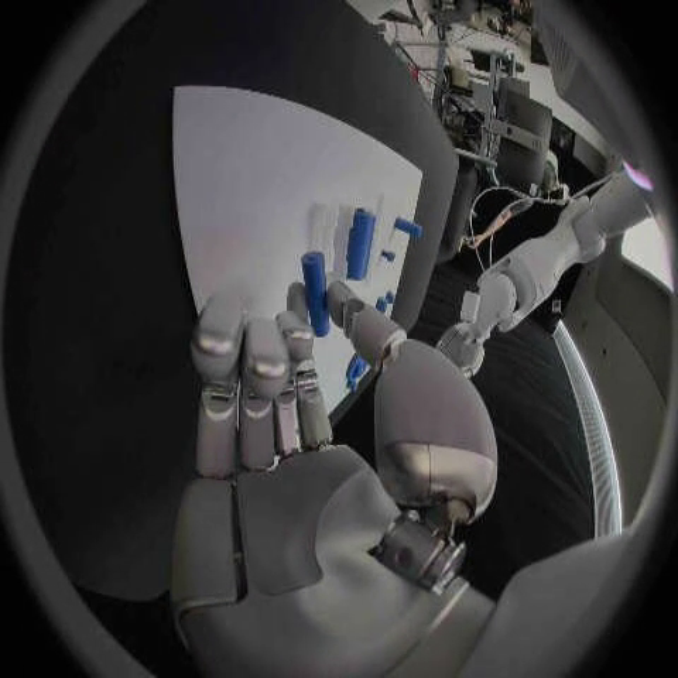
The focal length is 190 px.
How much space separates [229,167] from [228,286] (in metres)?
0.07

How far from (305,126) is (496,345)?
2122 mm

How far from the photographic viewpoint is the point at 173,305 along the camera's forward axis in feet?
0.32

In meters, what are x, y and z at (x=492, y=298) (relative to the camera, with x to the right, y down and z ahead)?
(0.289, -0.057, 0.272)

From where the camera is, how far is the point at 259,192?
111 millimetres

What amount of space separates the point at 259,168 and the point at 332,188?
3.01 inches

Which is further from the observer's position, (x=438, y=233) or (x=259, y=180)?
(x=438, y=233)

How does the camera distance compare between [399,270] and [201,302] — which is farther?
[399,270]

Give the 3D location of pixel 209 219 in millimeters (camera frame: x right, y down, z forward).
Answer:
(-77, -59, 94)

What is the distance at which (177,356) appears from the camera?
0.358 feet

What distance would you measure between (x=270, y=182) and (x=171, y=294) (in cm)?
9.1

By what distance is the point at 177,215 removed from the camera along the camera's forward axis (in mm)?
80

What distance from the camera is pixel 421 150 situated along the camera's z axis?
25.4cm

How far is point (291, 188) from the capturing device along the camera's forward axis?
128 mm

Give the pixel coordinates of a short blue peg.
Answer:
(315,293)

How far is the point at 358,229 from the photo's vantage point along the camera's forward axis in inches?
6.79

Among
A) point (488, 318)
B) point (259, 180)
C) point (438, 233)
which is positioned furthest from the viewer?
point (438, 233)

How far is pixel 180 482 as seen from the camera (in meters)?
0.14
